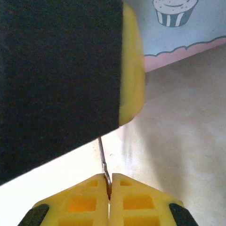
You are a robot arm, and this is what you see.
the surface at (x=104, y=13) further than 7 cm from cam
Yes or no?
No.

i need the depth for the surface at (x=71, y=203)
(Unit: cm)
6.9 cm.

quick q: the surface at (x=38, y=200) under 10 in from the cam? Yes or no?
Yes.

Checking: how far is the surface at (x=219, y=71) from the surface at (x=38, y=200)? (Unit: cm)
17.2 cm.

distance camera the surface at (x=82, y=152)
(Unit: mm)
149 mm.

